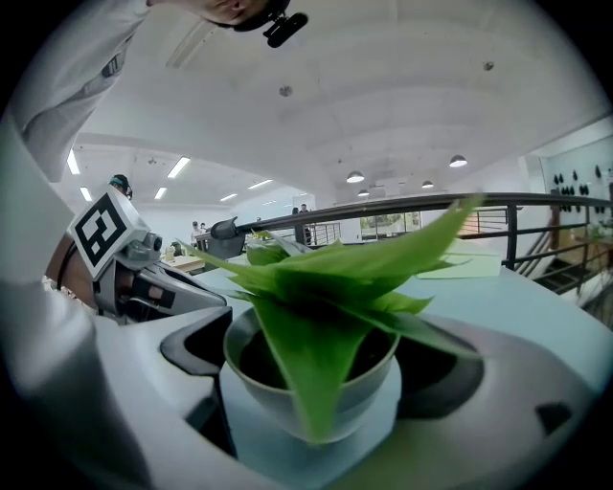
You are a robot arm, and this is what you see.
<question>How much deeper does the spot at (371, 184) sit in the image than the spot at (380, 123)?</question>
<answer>3.18 meters.</answer>
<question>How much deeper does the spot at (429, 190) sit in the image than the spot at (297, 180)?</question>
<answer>1.12 meters.</answer>
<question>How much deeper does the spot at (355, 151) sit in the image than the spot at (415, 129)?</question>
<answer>1.41 meters.</answer>
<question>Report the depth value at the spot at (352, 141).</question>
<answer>3.80 meters.</answer>
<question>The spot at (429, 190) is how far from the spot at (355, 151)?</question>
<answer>3.95 meters.</answer>
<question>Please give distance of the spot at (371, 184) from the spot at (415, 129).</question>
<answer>3.27 meters.</answer>
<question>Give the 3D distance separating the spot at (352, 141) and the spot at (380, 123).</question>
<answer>1.00 meters.</answer>
